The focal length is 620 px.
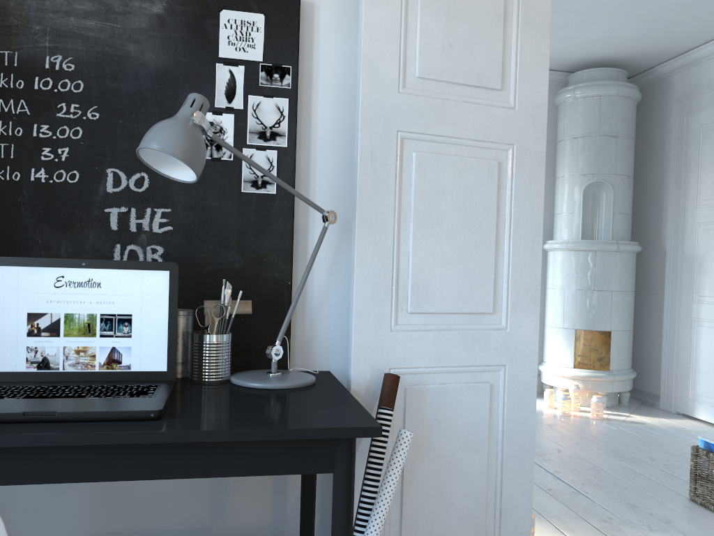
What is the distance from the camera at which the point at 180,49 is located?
5.99 ft

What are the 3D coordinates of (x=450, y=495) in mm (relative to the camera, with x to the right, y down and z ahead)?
(296, 685, 1963)

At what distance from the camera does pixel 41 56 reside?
5.74 feet

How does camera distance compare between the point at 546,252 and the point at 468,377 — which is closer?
the point at 468,377

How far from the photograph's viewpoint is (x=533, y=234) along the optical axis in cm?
205

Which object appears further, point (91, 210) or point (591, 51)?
point (591, 51)

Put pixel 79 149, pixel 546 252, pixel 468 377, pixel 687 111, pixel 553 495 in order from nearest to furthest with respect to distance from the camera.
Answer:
pixel 79 149, pixel 468 377, pixel 553 495, pixel 687 111, pixel 546 252

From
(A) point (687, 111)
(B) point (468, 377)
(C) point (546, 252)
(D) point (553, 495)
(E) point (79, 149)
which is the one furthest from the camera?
(C) point (546, 252)

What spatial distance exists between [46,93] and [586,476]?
3038 mm

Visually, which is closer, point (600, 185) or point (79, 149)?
point (79, 149)

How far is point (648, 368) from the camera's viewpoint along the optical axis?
17.3 feet

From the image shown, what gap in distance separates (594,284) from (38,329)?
4323 mm

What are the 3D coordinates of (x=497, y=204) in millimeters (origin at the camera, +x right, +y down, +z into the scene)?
(455, -241, 2001)

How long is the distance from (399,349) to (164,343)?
0.71 metres

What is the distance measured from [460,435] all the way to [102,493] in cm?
111

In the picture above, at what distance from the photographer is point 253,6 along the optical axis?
1864mm

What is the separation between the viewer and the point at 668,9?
4025 mm

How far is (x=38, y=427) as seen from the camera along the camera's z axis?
115 centimetres

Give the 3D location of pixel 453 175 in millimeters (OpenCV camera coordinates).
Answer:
(302, -324, 1932)

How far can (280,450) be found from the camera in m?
1.25

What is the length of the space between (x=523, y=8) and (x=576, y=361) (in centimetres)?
354

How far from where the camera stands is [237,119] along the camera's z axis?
6.11 ft

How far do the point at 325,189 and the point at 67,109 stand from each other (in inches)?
30.8
